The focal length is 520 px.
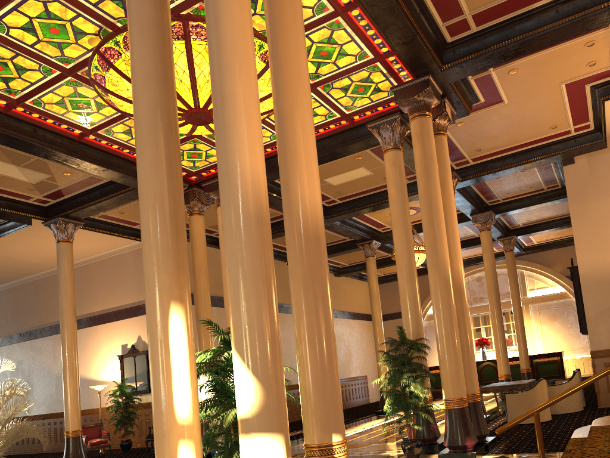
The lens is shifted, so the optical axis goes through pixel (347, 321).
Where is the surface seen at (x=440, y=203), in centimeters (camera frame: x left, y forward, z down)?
(-145, 806, -183)

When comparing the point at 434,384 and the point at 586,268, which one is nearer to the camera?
the point at 586,268

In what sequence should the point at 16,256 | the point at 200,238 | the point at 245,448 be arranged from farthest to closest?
the point at 16,256 → the point at 200,238 → the point at 245,448

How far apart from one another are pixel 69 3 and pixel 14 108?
9.05 ft

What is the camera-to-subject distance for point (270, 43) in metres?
4.64

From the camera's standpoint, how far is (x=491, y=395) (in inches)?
795

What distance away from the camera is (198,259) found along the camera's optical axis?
37.2ft

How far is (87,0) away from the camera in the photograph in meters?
6.12

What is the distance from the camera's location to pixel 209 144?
32.6 ft

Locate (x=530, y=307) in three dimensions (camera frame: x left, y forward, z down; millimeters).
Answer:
(-8377, 23513, -633)

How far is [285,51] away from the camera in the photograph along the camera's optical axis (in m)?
4.55

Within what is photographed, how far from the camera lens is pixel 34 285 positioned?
18.6 m

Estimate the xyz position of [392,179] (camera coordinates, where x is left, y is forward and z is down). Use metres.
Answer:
(-0.80, 9.23, -2.53)

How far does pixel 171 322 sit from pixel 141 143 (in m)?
1.47

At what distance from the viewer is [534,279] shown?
77.1 feet

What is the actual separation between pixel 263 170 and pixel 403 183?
229 inches

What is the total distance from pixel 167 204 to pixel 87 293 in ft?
49.1

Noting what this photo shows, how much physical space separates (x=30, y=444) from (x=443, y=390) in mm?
16649

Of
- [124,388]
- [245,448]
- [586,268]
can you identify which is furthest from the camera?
[124,388]

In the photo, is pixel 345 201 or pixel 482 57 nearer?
pixel 482 57

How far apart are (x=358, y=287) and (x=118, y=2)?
19574 millimetres

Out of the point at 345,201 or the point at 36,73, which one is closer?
the point at 36,73

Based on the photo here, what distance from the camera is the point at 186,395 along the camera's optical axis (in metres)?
3.95
